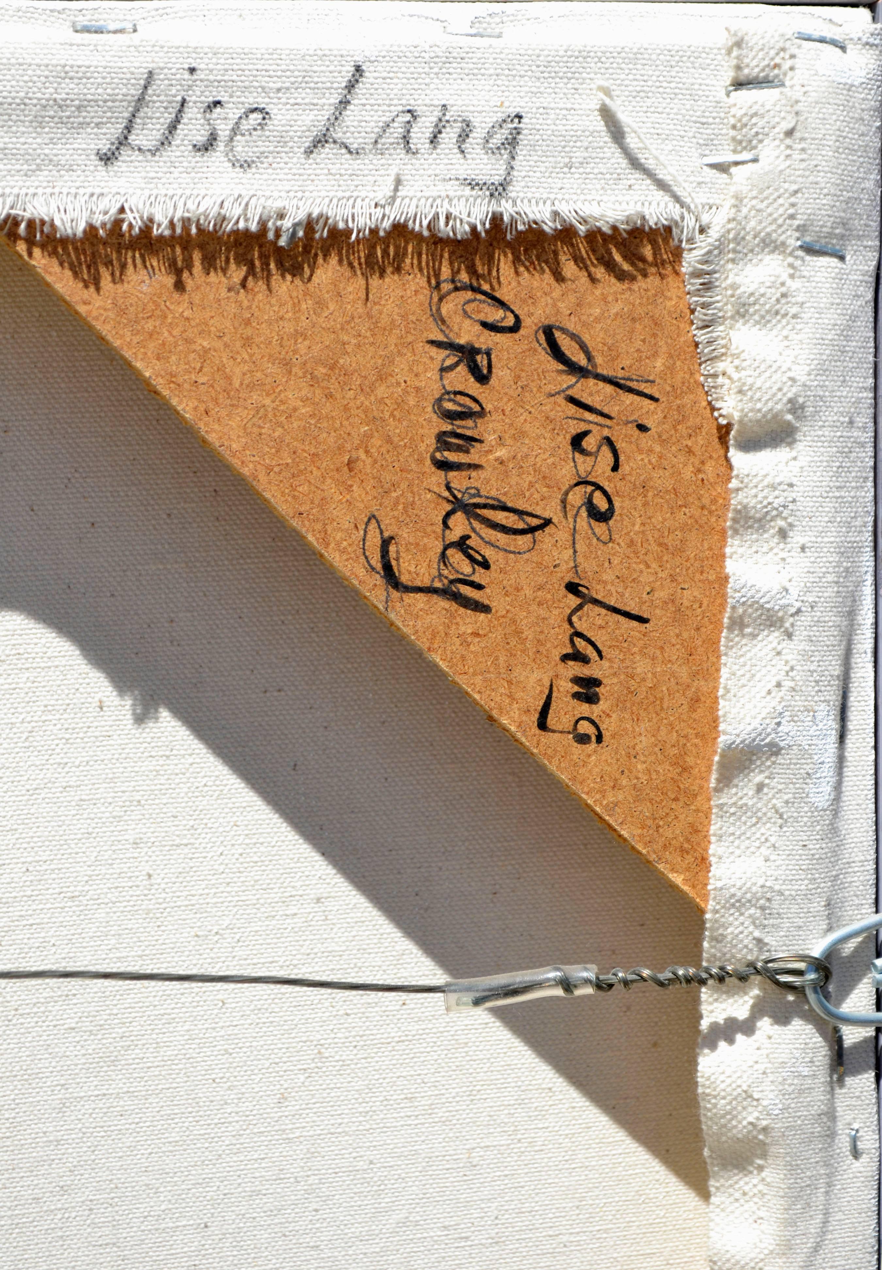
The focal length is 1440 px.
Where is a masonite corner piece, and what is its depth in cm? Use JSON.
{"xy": [474, 467], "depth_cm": 27.7}
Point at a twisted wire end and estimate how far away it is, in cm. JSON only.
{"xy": [703, 975], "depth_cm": 28.1}
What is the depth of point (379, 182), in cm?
27.3
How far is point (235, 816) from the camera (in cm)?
30.6
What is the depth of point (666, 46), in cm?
27.9
